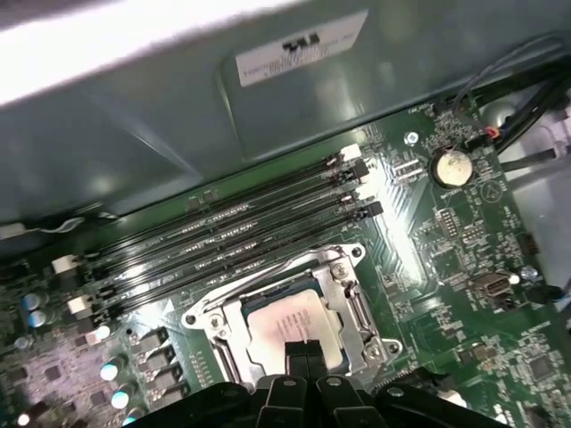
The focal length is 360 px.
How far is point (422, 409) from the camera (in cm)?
9.8
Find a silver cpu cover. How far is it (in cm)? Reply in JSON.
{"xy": [316, 303], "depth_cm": 18.1}
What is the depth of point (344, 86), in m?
0.119
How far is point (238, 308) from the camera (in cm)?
18.0
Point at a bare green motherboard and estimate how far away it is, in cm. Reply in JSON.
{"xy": [444, 245], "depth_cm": 19.4}
